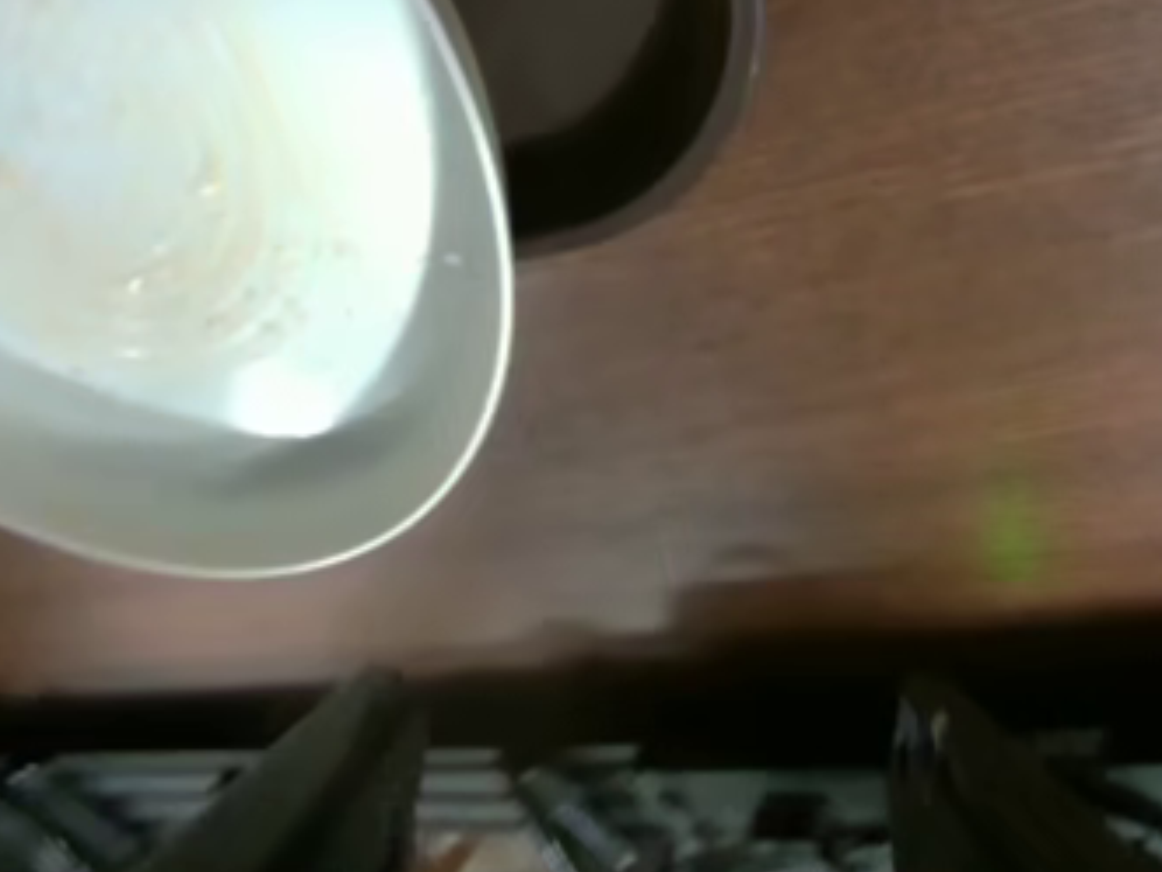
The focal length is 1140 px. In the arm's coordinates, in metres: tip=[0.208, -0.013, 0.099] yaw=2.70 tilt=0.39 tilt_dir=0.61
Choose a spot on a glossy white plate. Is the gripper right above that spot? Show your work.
Glossy white plate: at (12, 110)
Where the gripper would land: (793, 56)
Gap right in the image ~ -0.137 m
Gap up in the image ~ -0.025 m
Image right, in the arm's axes = (cos(yaw), sin(yaw)) = (cos(2.70), sin(2.70)) = (-0.904, 0.427)
Image up, in the arm's axes = (-sin(yaw), cos(yaw)) = (-0.427, -0.904)
Move = gap right * image right + gap up * image up = -0.137 * (-0.904, 0.427) + (-0.025) * (-0.427, -0.904) = (0.135, -0.036) m
New position = tip + move = (0.208, -0.013) + (0.135, -0.036) = (0.343, -0.049) m
Distance to move = sqrt(0.135**2 + (-0.036)**2) = 0.140 m
Lined up (within 0.02 m)? 0.140 >= 0.02, so no
